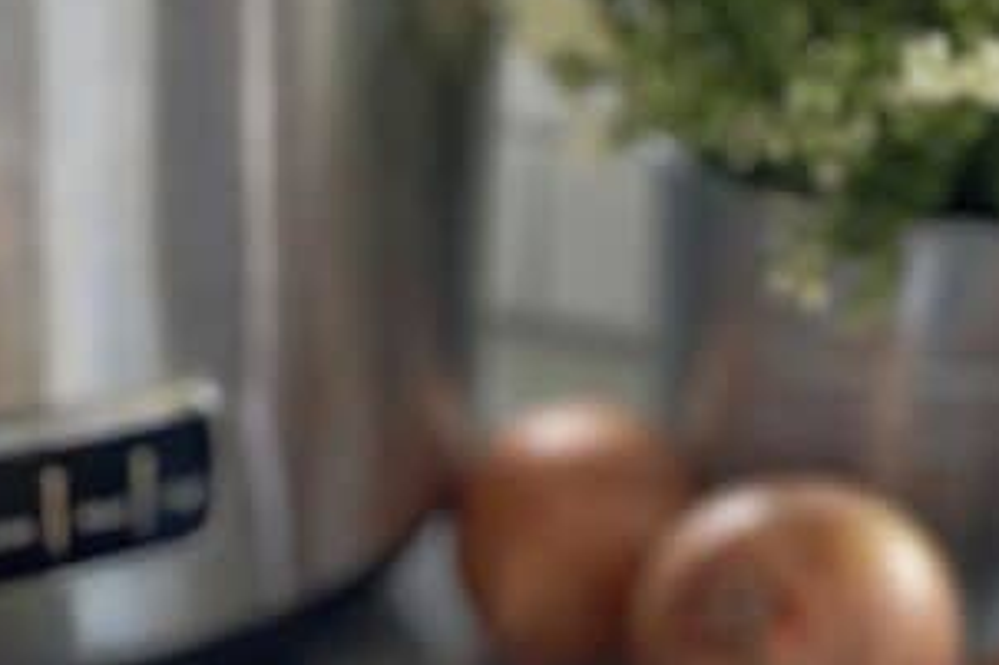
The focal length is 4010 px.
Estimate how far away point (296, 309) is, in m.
0.89
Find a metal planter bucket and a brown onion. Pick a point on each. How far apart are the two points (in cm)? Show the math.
Metal planter bucket: at (908, 362), depth ≈ 96.9 cm
Brown onion: at (795, 633), depth ≈ 91.9 cm
Gap in the image plane ≈ 7.5 cm
Depth gap = 96.9 − 91.9 = 5.0 cm
Straight-line distance = √(gap in the image plane² + depth gap²) = √(7.5² + 5.0²) = 9.0 cm
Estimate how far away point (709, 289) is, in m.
0.99
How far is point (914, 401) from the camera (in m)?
0.97
